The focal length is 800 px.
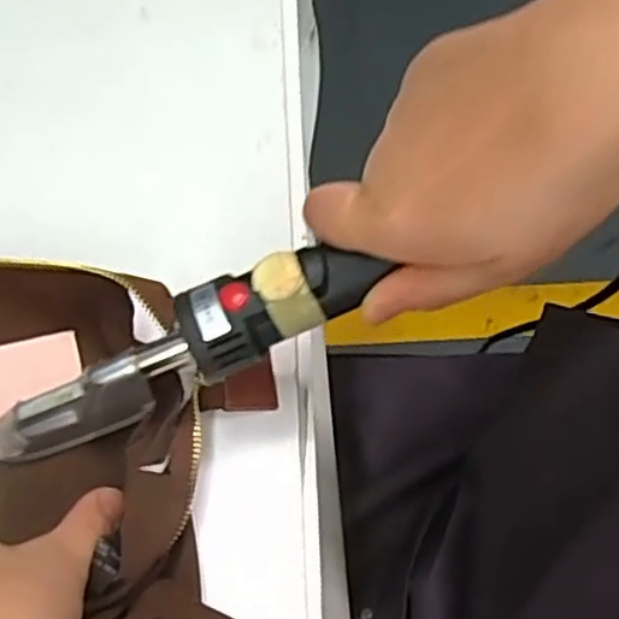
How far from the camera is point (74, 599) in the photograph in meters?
0.269

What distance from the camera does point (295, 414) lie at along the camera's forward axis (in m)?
0.373

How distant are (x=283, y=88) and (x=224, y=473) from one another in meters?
0.237

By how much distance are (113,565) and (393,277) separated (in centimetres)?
15.6

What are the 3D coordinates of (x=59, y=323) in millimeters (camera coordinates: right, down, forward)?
(-123, 8, 390)

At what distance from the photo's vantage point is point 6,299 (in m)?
0.388

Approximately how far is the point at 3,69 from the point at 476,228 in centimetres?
33.4

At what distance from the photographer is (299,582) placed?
0.337 metres

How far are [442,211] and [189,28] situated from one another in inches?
11.14

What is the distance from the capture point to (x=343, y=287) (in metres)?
0.321

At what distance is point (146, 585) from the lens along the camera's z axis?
1.023 ft

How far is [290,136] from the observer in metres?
0.470

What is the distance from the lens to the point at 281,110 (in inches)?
18.80

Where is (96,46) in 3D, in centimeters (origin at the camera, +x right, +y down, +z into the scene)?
(-12.6, -14.9, 49.7)

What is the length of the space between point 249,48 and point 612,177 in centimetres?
28.3

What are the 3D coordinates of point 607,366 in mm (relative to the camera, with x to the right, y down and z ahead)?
(112, 24, 310)

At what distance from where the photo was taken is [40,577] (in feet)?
0.879

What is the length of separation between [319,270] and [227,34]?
0.794 ft
